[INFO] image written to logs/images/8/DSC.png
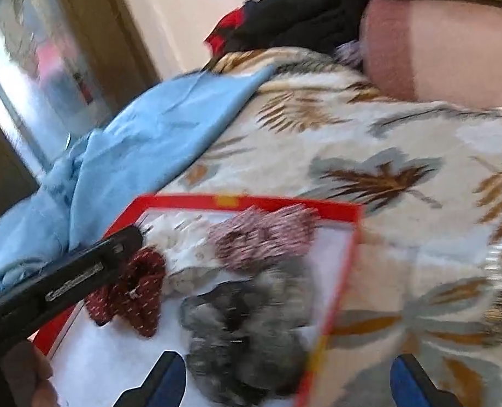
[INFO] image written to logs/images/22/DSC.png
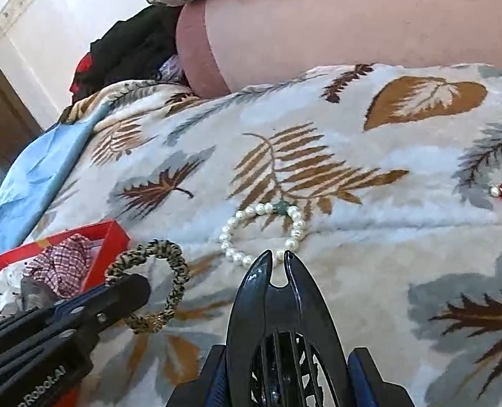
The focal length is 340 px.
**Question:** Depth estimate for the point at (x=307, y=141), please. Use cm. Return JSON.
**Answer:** {"value_cm": 33.2}

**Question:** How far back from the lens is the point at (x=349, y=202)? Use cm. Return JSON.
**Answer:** {"value_cm": 24.6}

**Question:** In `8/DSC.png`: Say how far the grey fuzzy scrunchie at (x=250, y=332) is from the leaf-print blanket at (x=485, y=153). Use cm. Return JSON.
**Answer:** {"value_cm": 33.6}

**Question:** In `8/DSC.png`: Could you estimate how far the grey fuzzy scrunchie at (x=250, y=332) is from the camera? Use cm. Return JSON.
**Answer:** {"value_cm": 18.7}

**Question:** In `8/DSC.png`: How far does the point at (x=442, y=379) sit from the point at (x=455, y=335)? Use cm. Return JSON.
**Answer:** {"value_cm": 3.6}

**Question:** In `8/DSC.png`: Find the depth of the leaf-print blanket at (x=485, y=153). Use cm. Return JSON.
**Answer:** {"value_cm": 32.2}

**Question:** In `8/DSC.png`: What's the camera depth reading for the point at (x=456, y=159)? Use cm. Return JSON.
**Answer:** {"value_cm": 32.7}

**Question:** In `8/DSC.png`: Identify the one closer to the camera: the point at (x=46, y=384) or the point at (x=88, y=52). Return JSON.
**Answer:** {"value": "point at (x=46, y=384)"}

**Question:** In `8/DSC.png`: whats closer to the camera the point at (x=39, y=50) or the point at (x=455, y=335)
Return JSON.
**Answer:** {"value": "point at (x=455, y=335)"}

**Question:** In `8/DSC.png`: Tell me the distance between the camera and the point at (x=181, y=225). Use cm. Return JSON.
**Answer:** {"value_cm": 30.5}

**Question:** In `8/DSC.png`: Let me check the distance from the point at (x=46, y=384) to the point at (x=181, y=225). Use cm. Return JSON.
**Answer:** {"value_cm": 18.6}

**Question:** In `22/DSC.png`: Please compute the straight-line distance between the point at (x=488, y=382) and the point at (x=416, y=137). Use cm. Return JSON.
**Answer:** {"value_cm": 21.9}

